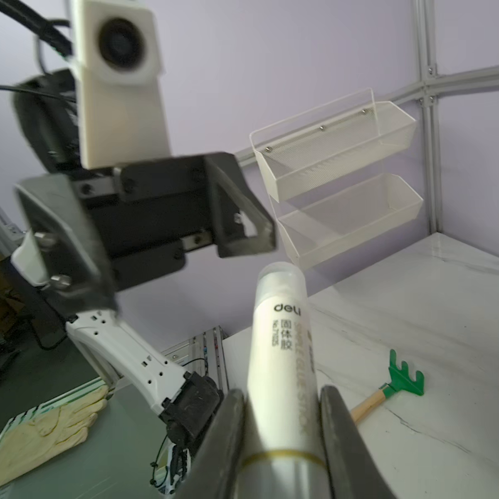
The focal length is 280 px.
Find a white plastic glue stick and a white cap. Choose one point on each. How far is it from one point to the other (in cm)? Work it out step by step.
White plastic glue stick: pixel (283, 458), depth ≈ 6.8 cm
White cap: pixel (280, 279), depth ≈ 13.3 cm
Difference across the image ≈ 3.3 cm
Depth difference = 13.3 − 6.8 = 6.5 cm
Total distance = √(difference across the image² + depth difference²) = √(3.3² + 6.5²) = 7.3 cm
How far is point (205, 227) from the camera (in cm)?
20.2
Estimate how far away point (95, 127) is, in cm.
15.3
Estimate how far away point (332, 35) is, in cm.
62.9
